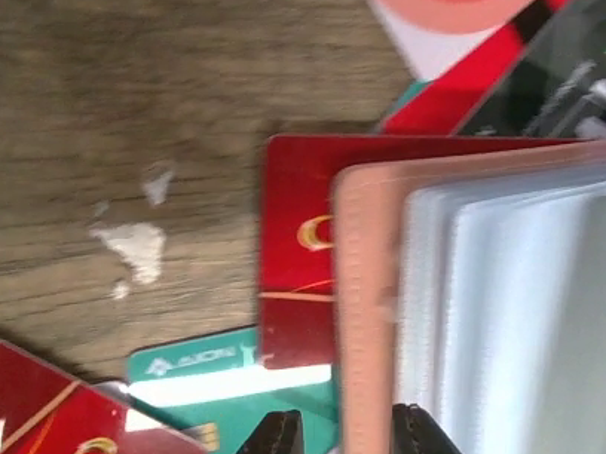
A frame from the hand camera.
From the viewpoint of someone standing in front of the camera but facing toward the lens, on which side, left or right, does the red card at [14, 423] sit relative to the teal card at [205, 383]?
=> right
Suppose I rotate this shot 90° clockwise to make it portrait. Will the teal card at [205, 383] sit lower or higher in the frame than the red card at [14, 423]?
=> lower
